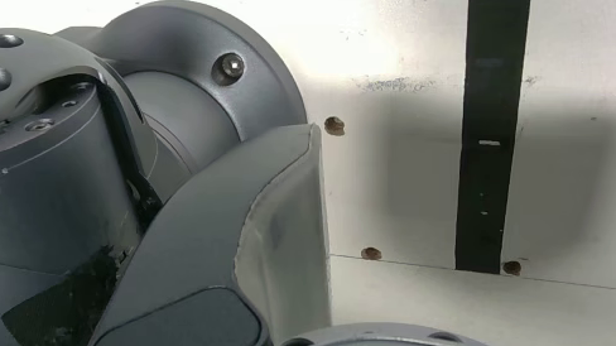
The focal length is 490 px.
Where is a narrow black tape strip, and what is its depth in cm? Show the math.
Pixel: (497, 86)
Opposite edges: (465, 87), (520, 93)
Span in pixels = sqrt((520 - 465)^2 + (93 - 87)^2) = 55 px
True span ≈ 2.0 cm
Distance = focal length * true span / span in pixels = 490 * 2.0 / 55 = 17.8 cm
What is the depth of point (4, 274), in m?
0.104
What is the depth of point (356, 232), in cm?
23.8
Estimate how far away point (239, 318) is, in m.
0.070
